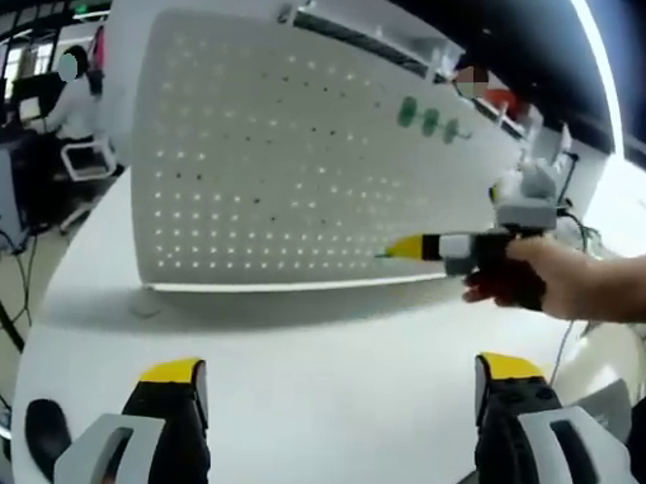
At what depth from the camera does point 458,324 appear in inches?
18.19

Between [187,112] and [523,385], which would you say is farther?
[187,112]

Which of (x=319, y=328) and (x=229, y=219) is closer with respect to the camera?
(x=229, y=219)

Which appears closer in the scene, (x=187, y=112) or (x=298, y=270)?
(x=187, y=112)

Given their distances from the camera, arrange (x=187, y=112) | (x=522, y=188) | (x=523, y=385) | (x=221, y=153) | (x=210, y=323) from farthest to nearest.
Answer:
(x=210, y=323)
(x=221, y=153)
(x=187, y=112)
(x=522, y=188)
(x=523, y=385)

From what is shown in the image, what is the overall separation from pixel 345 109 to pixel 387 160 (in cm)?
10.4

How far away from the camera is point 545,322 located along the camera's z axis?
1.722ft

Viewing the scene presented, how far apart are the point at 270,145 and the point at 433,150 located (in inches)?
10.22

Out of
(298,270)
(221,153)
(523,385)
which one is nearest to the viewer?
(523,385)

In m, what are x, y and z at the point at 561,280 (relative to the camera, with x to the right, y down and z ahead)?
(0.215, 0.038, 0.172)

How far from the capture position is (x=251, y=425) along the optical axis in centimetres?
23.2

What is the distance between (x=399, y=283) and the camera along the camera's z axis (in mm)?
546

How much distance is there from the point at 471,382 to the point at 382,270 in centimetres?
26.7

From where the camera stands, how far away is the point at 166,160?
265mm

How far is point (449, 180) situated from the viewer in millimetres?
446

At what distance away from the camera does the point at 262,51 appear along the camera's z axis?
0.236 m

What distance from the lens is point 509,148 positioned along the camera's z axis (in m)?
0.470

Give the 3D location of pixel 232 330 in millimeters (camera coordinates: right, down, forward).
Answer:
(-123, 120, 339)

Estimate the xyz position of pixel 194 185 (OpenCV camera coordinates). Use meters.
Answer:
(-0.156, -0.067, 0.296)

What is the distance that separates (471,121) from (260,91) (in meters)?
0.357

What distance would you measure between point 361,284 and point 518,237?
33.3 centimetres

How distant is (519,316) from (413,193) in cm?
45.2

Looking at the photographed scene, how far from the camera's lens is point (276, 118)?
287mm
